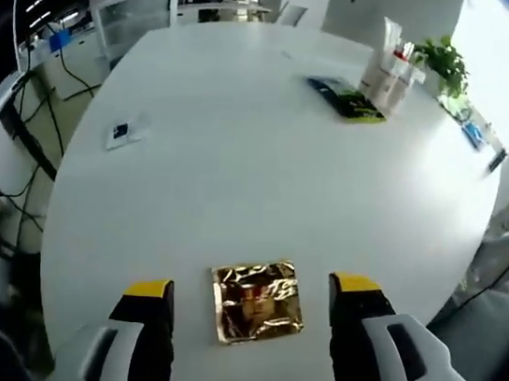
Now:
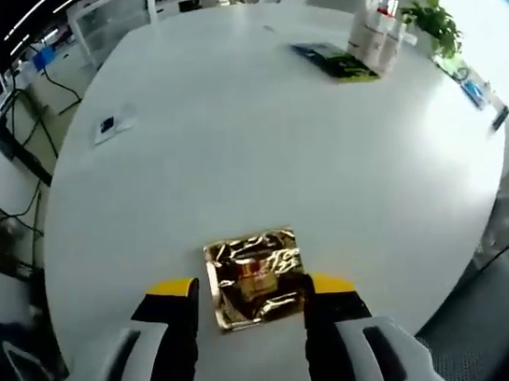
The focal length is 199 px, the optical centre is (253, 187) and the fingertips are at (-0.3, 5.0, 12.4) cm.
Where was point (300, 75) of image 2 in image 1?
[311, 109]
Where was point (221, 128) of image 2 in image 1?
[231, 156]
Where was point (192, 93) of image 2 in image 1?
[205, 115]
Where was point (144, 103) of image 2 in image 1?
[157, 112]
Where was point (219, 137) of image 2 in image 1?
[228, 165]
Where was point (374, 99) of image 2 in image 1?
[378, 140]
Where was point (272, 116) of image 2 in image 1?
[280, 151]
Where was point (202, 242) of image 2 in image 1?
[209, 263]
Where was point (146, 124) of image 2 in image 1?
[158, 136]
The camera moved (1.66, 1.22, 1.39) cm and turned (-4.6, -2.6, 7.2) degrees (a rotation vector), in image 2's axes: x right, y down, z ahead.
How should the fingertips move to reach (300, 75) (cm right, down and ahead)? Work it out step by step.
In image 1: (311, 109)
Lens distortion: too large to triangulate
Estimated depth ≈ 23.9 cm
Right of the camera ≈ 6.6 cm
Down from the camera ≈ -15.5 cm
Offset = (right, down, depth) - fingertips = (6.6, -15.5, 23.9) - (-0.3, 5.0, 12.4) = (6.9, -20.5, 11.5) cm
Would closing now pinch that exact spot? no
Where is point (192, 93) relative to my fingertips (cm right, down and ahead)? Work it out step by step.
In image 1: (205, 115)
Lens distortion: too large to triangulate
Estimated depth ≈ 21.8 cm
Right of the camera ≈ -7.4 cm
Down from the camera ≈ -11.5 cm
Offset = (right, down, depth) - fingertips = (-7.4, -11.5, 21.8) - (-0.3, 5.0, 12.4) = (-7.1, -16.5, 9.4) cm
Would closing now pinch that exact spot? no
